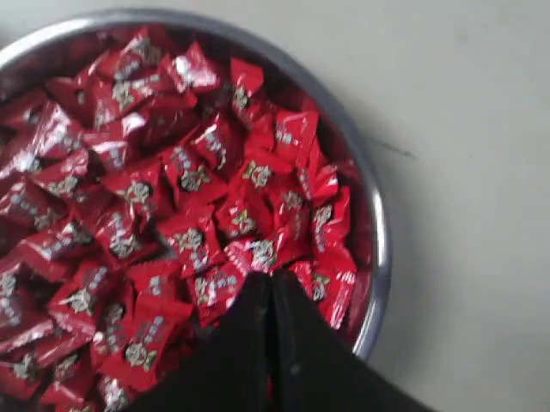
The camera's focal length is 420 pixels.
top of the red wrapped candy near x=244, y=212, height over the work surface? ~0.027 m
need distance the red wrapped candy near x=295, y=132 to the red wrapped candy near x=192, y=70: ~0.058 m
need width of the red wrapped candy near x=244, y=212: ~0.026 m
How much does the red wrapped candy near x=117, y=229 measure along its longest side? ~0.029 m
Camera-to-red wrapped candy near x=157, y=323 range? ~0.208 m
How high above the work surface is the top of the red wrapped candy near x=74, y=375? ~0.025 m
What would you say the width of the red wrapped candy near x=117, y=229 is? ~0.021 m
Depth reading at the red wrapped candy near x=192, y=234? ~0.216 m
